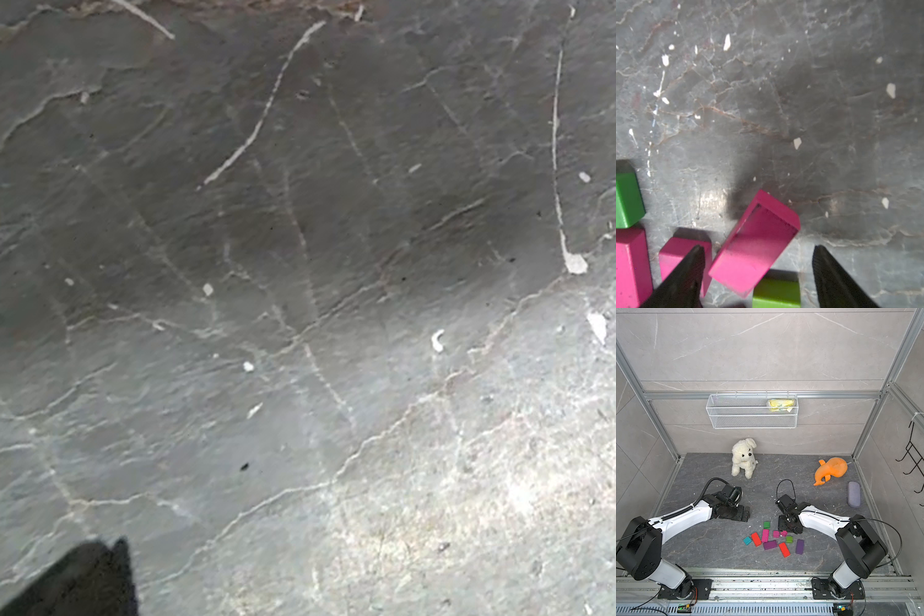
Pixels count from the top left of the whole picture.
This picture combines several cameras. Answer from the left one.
I need the actual distance from the spot at pixel (549, 24) to the spot at pixel (258, 550), not the on-screen one. I need it in mm. 104 mm.
distance from camera to the spot at pixel (258, 550) (mm)? 168 mm.
Relative to the spot at pixel (515, 101), how far back does the spot at pixel (374, 486) sit (mm)? 22 mm.
How far into the scene is the spot at pixel (613, 356), counting from the camera (mm)? 153 mm.
Between the spot at pixel (178, 419) and the spot at pixel (515, 101), how far is it (mm)? 79 mm.
What's the depth of the spot at pixel (178, 419) in this frame (mm)? 162 mm.
Distance of the spot at pixel (549, 24) from the lens (mm)? 137 mm.
Along the viewing direction, how far away is the spot at pixel (135, 161) (mm)? 150 mm.
